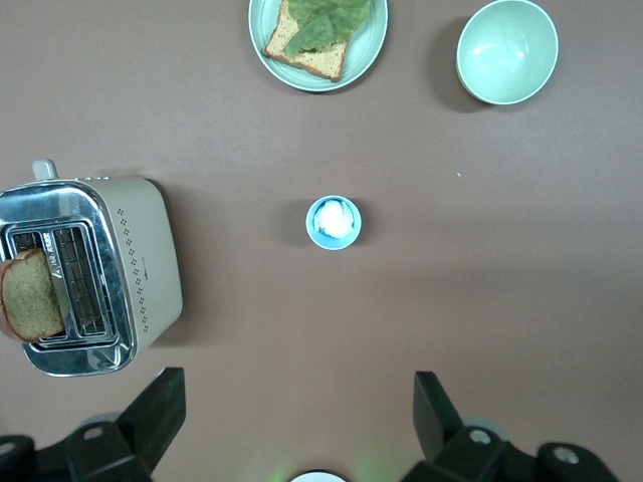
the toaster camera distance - 476 millimeters
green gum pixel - not visible
